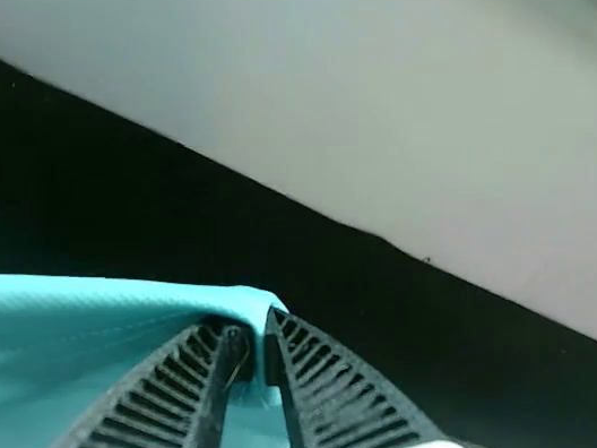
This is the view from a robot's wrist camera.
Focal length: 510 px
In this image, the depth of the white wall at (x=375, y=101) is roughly 409 mm.
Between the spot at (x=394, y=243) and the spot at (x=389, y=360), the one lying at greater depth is the spot at (x=394, y=243).
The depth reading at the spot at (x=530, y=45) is 377 mm.
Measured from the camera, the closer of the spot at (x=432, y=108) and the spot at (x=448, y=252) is the spot at (x=432, y=108).
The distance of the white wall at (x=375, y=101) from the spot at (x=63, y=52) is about 255 mm.
